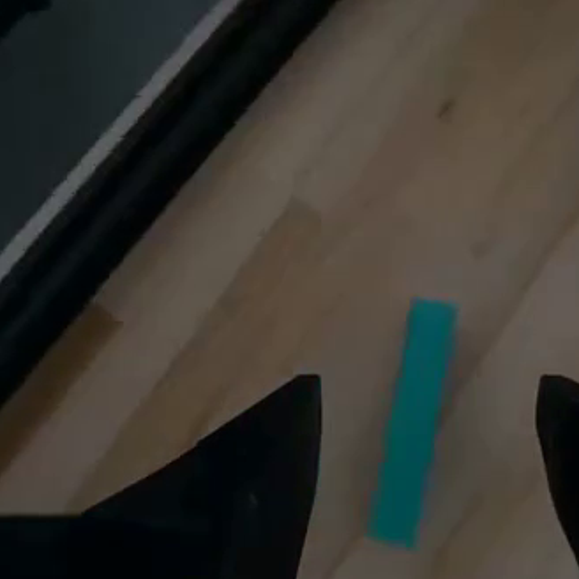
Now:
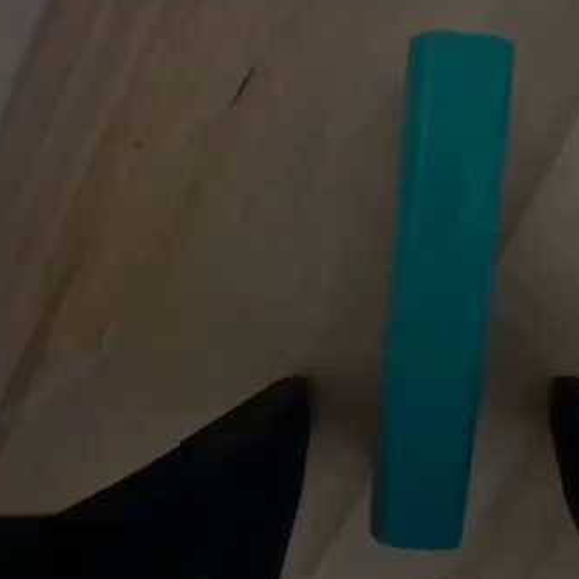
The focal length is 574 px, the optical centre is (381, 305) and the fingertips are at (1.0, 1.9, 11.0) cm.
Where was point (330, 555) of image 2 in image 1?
[339, 571]
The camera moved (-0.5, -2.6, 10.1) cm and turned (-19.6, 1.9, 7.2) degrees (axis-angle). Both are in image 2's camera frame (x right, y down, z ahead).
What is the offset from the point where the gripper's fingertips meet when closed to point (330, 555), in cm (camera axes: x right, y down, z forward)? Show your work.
In image 1: (339, 571)
Lens distortion: small
Without the rotation = (339, 571) rotated by (19.6, -1.9, -7.2) degrees = (343, 363)
Parallax in y = 363 - 555 = -192 px
Pixels from centre = 363 - 305 = 58 px
Depth = (focal length · move down - pixels from centre · move ahead) / parallax = (574 · (-2.6) - 58 · 10.1) / (-192) = (-1492.4 - 585.8) / (-192) = -2078.2 / (-192) = 10.8 cm
Right of the camera = (x - centre x) · depth / focal length = (330 - 381) · 10.8 / 574 = -1.0 cm
Down from the camera = (y - centre y) · depth / focal length = (555 - 305) · 10.8 / 574 = 4.7 cm
From the fingertips = (right, down, depth) - fingertips = (-1.0, 4.7, 10.8) - (1.0, 1.9, 11.0) = (-2.0, 2.8, -0.2) cm
Would closing now pinch that exact spot? no
